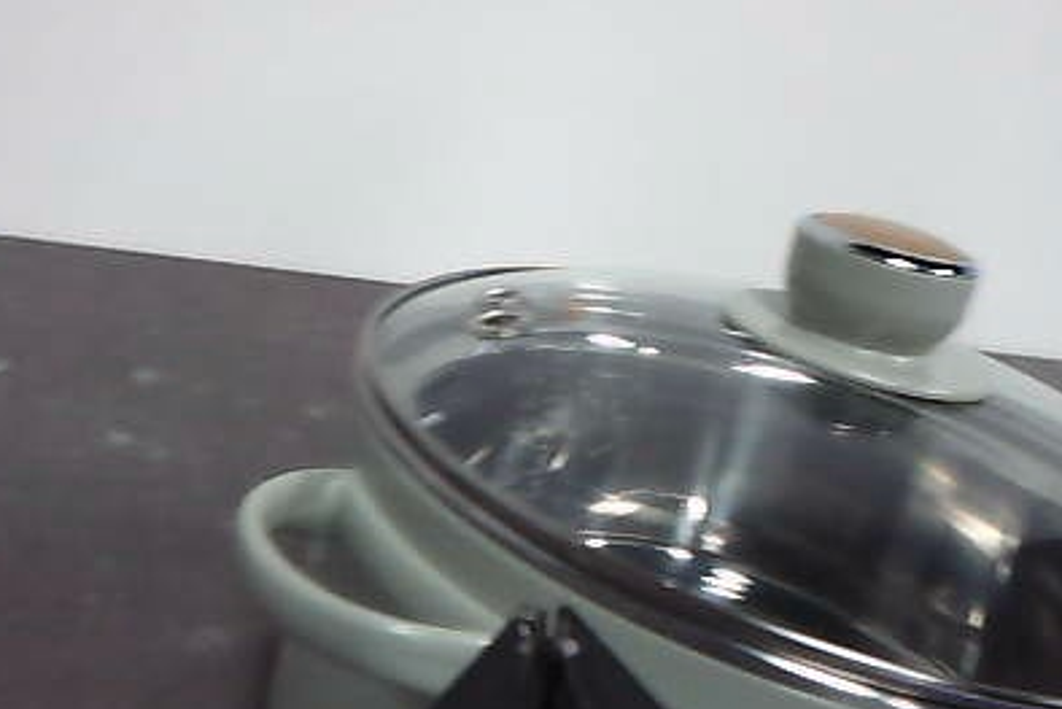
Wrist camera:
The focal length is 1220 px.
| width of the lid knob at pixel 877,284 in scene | 4 cm |
